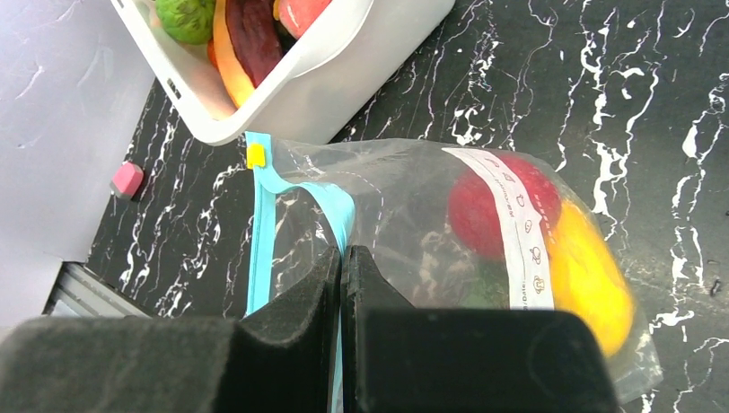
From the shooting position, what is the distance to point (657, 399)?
27.9 centimetres

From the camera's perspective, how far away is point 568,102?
356 millimetres

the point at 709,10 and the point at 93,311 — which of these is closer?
the point at 709,10

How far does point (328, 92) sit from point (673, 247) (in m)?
0.324

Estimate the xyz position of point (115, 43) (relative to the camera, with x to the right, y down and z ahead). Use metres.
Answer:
(-0.416, -0.272, 0.645)

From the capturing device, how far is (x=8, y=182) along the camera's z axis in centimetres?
57.5

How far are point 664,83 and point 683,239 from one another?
5.23 inches

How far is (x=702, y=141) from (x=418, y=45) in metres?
0.275

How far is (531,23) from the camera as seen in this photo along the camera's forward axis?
15.33 inches

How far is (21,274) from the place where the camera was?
0.620 metres

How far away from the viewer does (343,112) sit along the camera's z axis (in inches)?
17.00

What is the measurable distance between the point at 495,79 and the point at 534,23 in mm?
67

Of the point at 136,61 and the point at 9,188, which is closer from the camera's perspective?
the point at 9,188

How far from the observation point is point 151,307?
1.806 ft

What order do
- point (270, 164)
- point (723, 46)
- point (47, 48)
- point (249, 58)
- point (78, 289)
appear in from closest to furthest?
point (270, 164), point (723, 46), point (249, 58), point (47, 48), point (78, 289)

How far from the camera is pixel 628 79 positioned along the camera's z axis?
0.337m

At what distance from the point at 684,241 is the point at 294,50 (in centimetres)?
34.3

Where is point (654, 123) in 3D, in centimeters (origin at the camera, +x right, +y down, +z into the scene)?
(24.1, -6.9, 32.1)

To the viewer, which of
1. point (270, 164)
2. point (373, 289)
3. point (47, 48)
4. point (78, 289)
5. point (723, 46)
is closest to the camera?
point (373, 289)

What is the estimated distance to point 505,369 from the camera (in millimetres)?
31

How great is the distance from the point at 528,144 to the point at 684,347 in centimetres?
19.8

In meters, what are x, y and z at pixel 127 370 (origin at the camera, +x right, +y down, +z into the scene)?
(-0.019, 0.013, 0.031)

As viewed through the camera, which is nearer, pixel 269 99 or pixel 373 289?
pixel 373 289
